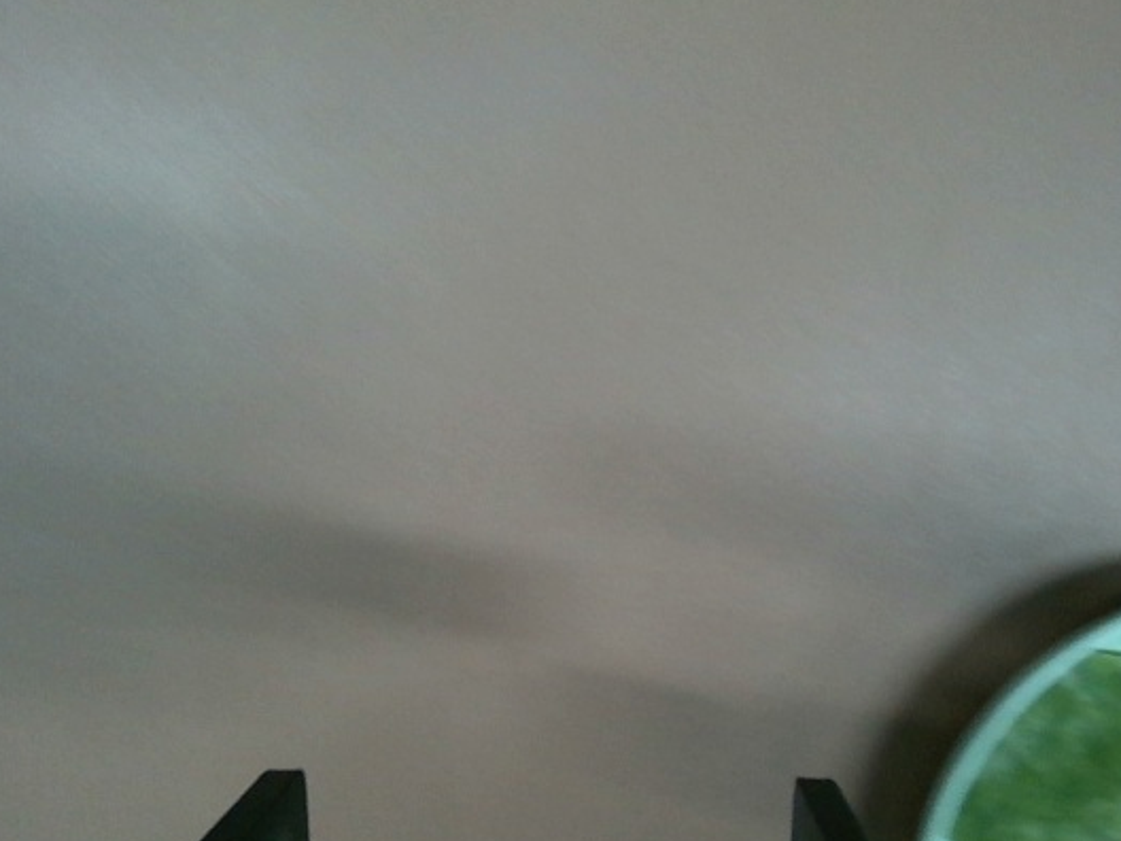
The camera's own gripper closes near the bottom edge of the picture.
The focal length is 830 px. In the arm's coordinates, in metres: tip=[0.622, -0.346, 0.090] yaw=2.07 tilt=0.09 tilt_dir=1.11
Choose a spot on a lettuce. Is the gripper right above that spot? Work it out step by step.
Lettuce: at (1115, 805)
Going straight down, the gripper lands at: (555, 655)
Error right in the picture ~ 0.172 m
Error up in the picture ~ -0.046 m
Picture right, in the arm's axes = (cos(yaw), sin(yaw)) = (cos(2.07), sin(2.07)) = (-0.479, 0.878)
Picture up, in the arm's axes = (-sin(yaw), cos(yaw)) = (-0.878, -0.479)
Move = error right * picture right + error up * picture up = 0.172 * (-0.479, 0.878) + (-0.046) * (-0.878, -0.479) = (-0.042, 0.173) m
Target = tip + move = (0.622, -0.346) + (-0.042, 0.173) = (0.580, -0.173) m
Length of the move = sqrt((-0.042)**2 + 0.173**2) = 0.178 m
Lined up (within 0.02 m)? 0.178 >= 0.02, so no
